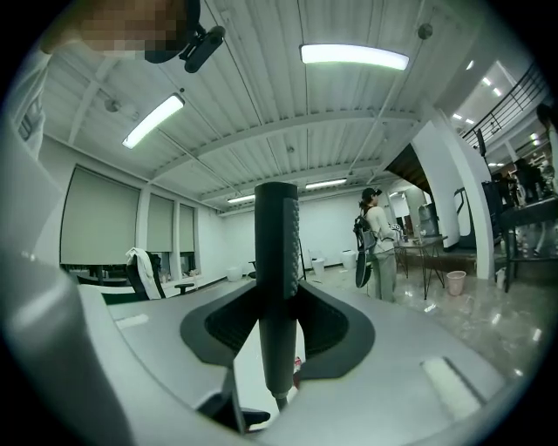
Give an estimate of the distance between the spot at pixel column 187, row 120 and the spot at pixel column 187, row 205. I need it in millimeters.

They're about 2805 mm apart.

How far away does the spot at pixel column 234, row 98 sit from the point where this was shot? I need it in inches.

50.9 in, roughly.

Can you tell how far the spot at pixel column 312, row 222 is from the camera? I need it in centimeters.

Around 455.7 cm.

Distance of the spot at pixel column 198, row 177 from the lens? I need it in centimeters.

It's about 286.9 cm away.

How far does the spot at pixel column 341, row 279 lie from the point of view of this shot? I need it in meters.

Estimated at 2.849 m.

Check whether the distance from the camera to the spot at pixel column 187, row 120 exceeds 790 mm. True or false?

True

